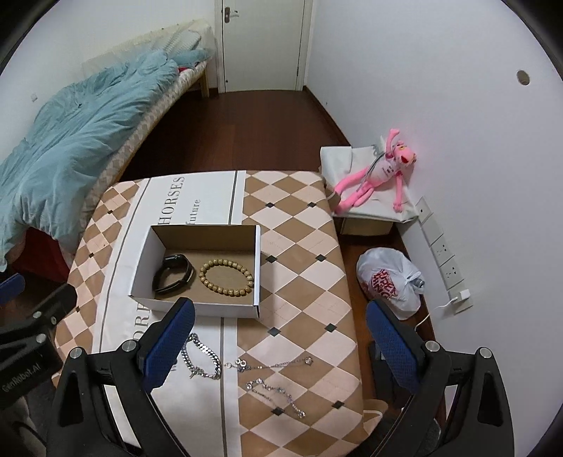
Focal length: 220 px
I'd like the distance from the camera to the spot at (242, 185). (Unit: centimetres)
It's 45.4 cm away.
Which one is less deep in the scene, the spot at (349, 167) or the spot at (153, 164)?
Closer: the spot at (349, 167)
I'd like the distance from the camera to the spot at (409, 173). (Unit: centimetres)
73.5 cm.
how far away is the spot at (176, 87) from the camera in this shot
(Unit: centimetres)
The camera is 97.0 cm from the spot at (176, 87).
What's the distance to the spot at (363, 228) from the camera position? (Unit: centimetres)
About 82.6 cm.
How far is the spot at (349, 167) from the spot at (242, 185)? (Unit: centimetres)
64.8 cm or so.
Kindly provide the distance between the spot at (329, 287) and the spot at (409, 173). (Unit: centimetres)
They're about 68.9 cm apart.
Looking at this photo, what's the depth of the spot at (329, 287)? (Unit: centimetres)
Its depth is about 33.5 cm.
